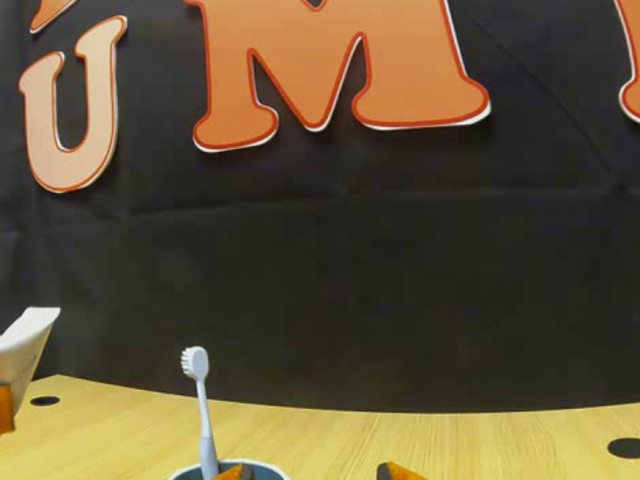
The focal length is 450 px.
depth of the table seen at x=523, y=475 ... 32 centimetres.
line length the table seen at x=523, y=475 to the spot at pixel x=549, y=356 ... 18 centimetres.
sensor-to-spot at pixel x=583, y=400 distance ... 45 centimetres.
